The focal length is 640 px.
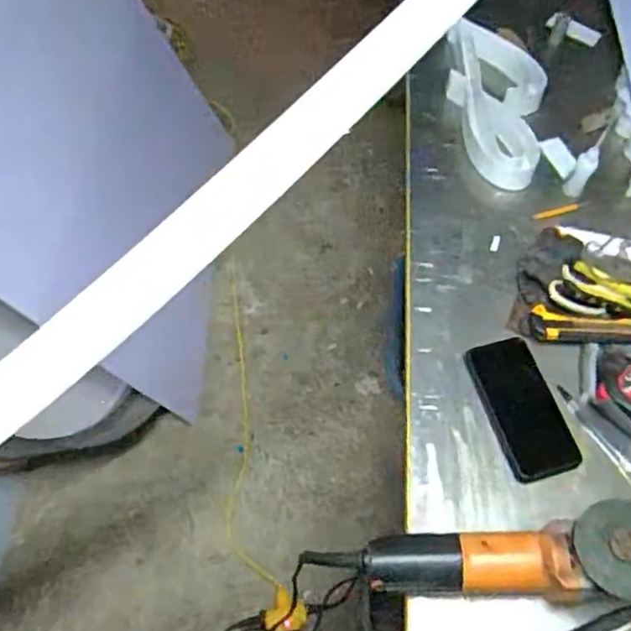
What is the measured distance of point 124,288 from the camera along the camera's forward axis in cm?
42.0

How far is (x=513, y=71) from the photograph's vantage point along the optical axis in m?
0.995

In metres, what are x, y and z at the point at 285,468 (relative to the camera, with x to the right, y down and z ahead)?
(-0.065, 0.343, 1.446)

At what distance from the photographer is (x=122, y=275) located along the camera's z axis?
16.44 inches

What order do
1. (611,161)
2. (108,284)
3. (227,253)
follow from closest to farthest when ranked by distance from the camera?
(108,284) < (611,161) < (227,253)

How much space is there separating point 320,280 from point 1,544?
92.6 centimetres

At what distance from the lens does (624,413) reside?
0.700 meters

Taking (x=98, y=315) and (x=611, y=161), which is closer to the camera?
(x=98, y=315)

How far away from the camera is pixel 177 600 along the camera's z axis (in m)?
1.291

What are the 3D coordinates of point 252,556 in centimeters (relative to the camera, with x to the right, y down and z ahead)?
(-12.7, 49.8, 134.0)

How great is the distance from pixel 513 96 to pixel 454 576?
0.727m

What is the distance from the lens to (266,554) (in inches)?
52.80

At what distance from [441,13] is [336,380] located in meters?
1.118

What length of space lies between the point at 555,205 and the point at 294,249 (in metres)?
0.976

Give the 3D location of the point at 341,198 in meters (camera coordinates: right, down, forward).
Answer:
(0.076, -0.337, 1.845)

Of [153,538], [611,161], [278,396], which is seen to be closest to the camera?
[611,161]

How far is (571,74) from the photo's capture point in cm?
107.3

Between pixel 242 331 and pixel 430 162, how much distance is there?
0.800 m

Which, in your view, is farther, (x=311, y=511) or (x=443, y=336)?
(x=311, y=511)

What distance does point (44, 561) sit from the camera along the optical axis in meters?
1.327

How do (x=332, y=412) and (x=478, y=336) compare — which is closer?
(x=478, y=336)

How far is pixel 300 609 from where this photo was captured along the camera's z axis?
126.9cm

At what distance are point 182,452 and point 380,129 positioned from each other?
1061mm
